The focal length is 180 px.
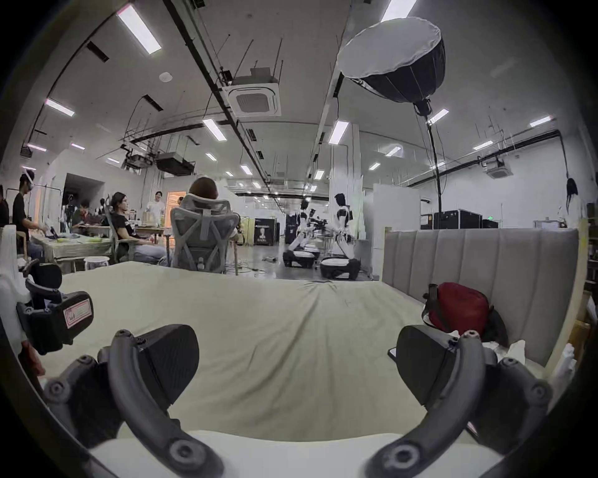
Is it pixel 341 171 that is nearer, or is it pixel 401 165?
pixel 341 171

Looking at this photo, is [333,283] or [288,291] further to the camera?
[333,283]

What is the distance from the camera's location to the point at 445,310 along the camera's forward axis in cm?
43.2

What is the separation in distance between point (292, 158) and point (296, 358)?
9.374 meters

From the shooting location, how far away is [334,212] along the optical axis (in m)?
3.170

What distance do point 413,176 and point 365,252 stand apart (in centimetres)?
710.8

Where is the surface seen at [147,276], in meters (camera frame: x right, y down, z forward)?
(-0.894, 0.221, 0.782)

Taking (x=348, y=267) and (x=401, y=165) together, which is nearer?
(x=348, y=267)

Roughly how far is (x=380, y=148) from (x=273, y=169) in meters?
5.394

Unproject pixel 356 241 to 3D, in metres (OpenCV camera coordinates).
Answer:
(1.291, 0.052, 3.850)

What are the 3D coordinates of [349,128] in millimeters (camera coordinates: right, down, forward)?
(1940, -4294, 5850)

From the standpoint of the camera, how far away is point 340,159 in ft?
19.622

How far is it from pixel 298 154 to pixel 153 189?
7078 millimetres

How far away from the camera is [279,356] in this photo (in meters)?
0.369

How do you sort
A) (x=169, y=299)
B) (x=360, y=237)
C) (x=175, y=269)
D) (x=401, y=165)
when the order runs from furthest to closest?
(x=401, y=165) > (x=360, y=237) > (x=175, y=269) > (x=169, y=299)

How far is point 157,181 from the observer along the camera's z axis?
5.945 metres

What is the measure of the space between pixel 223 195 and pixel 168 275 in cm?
835.0

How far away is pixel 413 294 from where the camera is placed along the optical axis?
765mm

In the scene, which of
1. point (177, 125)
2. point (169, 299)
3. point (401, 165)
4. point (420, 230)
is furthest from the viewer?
point (401, 165)

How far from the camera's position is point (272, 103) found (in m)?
2.752

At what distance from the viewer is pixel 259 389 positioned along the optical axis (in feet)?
0.831

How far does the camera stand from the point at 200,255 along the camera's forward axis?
1226mm

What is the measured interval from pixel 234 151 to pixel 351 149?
222.66 inches
